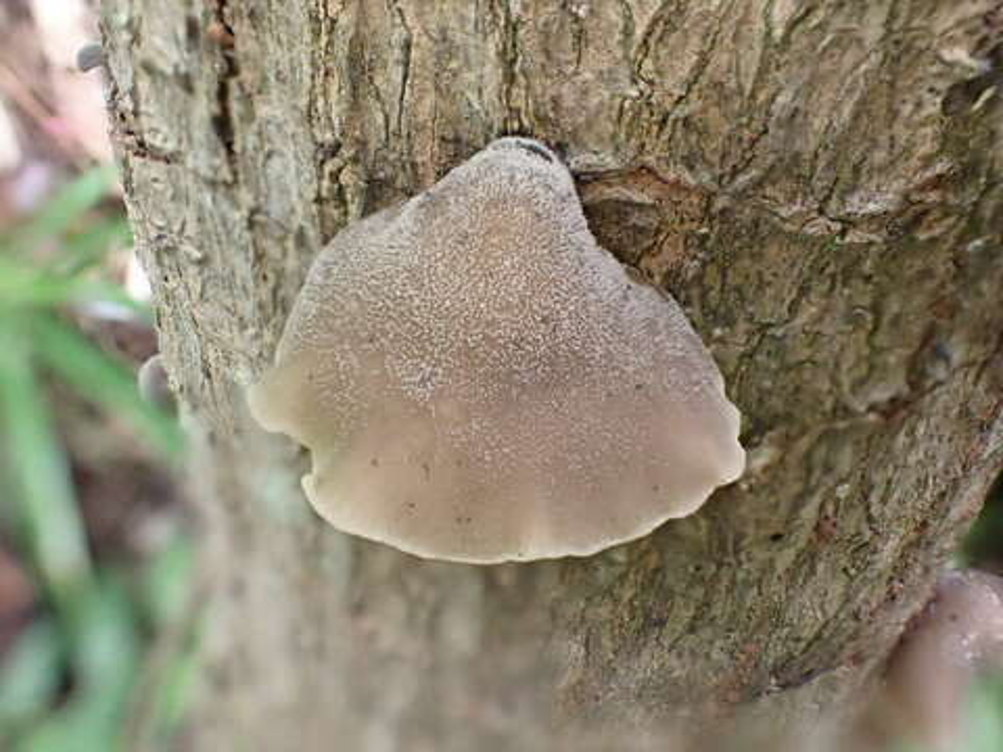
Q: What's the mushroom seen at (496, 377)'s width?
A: 5.1 centimetres
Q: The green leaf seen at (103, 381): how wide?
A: 1.1 centimetres
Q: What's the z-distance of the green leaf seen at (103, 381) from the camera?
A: 35.9 centimetres
